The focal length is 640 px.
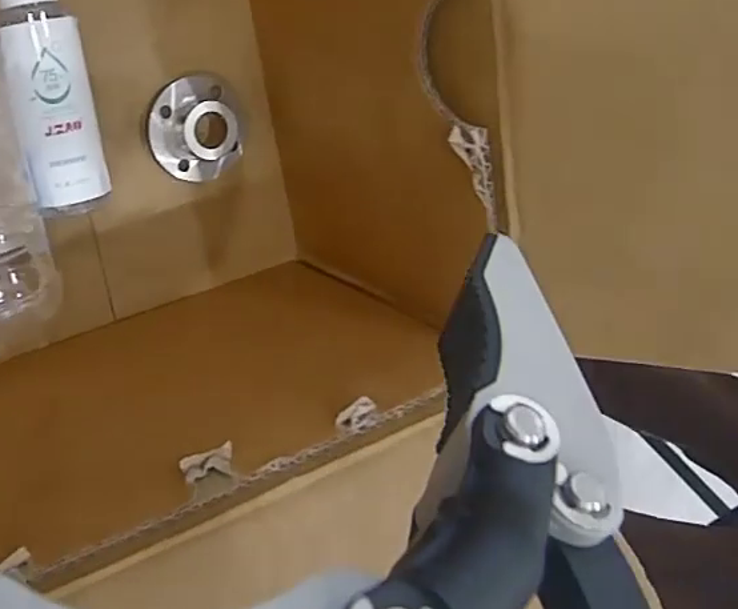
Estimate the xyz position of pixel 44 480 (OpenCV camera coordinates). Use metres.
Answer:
(-0.114, 0.067, 0.218)

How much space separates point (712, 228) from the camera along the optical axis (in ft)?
0.728

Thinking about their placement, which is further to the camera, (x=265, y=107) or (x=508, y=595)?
(x=265, y=107)

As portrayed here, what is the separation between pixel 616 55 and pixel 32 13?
0.216m

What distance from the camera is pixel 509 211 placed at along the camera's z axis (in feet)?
0.811

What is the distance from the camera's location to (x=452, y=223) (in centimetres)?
26.4

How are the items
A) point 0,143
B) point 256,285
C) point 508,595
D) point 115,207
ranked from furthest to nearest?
point 256,285 > point 115,207 > point 0,143 > point 508,595

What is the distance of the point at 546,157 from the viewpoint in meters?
0.236

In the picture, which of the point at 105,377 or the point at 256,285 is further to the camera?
the point at 256,285

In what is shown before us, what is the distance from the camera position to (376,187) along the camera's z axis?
28.7 centimetres

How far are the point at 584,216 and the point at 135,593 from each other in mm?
190

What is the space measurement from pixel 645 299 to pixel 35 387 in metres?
0.237

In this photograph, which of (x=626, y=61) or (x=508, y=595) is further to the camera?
(x=626, y=61)

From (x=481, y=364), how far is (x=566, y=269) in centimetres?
15.4

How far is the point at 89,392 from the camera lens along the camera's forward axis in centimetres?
26.0

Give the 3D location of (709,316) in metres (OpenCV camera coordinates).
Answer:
(0.103, 0.002, 0.236)

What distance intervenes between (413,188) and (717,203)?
99 mm

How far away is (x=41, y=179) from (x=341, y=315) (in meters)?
0.151

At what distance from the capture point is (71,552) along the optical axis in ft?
0.638

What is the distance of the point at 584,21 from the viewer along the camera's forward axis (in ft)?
0.687

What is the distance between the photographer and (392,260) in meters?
0.299

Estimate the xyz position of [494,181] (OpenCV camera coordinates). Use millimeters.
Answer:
(44, -44, 244)

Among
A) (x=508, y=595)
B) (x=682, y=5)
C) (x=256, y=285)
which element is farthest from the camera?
(x=256, y=285)
